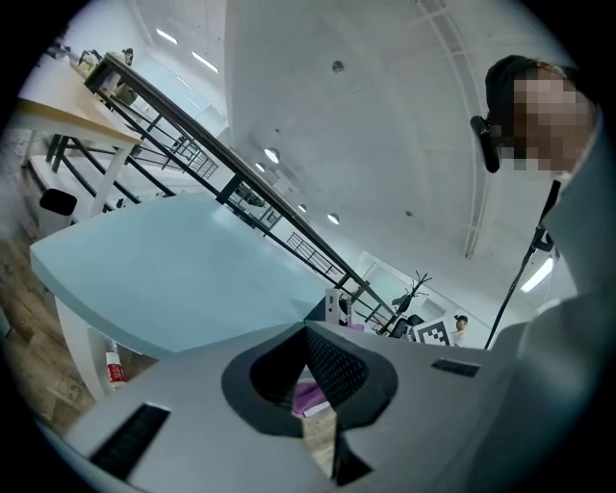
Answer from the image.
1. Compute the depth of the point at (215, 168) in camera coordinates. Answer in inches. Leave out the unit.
205.6
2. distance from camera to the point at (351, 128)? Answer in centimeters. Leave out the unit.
250.5
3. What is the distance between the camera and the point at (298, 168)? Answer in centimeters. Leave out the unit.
477.4
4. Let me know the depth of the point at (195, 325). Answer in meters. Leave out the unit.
0.117
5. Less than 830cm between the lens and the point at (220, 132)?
yes
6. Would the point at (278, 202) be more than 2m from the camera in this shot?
no
